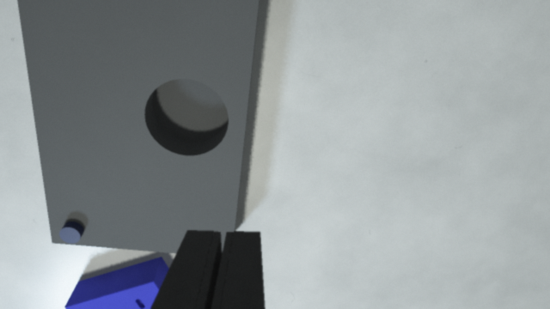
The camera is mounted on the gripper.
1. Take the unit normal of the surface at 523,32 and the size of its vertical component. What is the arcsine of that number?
90 degrees.
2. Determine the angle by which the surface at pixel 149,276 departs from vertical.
1 degree.
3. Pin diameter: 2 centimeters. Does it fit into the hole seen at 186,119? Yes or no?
Yes.
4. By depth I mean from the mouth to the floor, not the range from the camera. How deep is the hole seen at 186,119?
2 centimeters.
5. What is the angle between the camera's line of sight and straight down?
28 degrees.
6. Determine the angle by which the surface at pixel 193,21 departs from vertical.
90 degrees.
